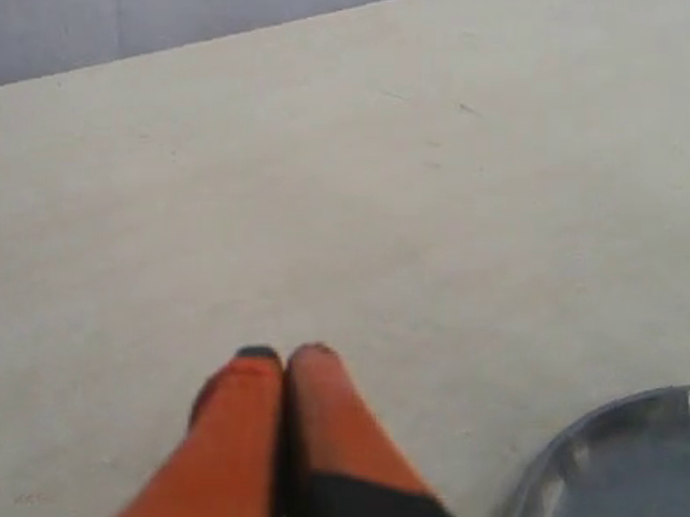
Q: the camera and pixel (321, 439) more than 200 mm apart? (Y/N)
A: N
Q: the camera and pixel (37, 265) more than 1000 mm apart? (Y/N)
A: N
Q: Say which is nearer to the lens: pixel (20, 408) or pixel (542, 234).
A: pixel (20, 408)
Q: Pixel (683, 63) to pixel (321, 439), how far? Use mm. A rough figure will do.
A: approximately 742 mm
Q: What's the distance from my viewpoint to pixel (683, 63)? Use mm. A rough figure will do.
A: approximately 748 mm
